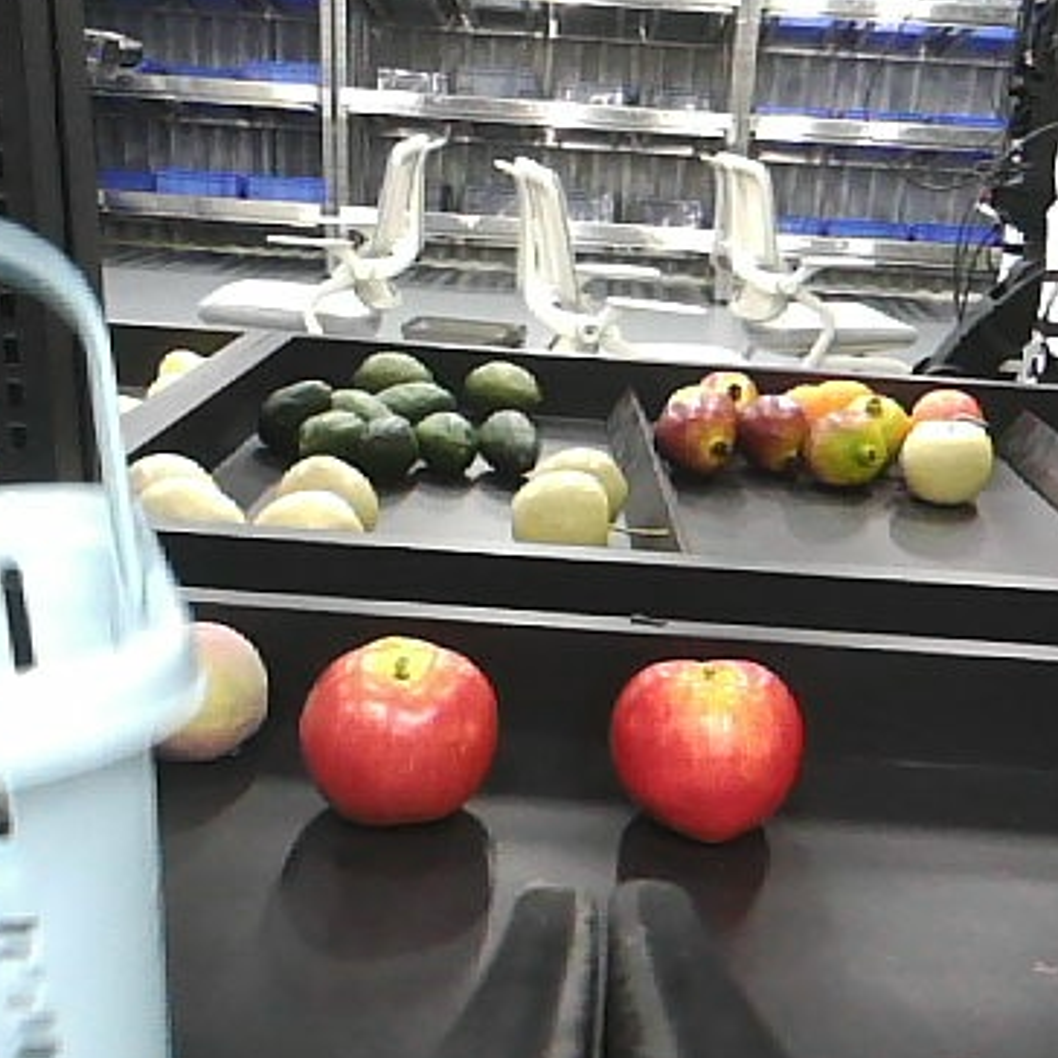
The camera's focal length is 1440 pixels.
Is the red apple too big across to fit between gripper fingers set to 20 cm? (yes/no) No.
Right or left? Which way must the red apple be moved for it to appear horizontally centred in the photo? Left.
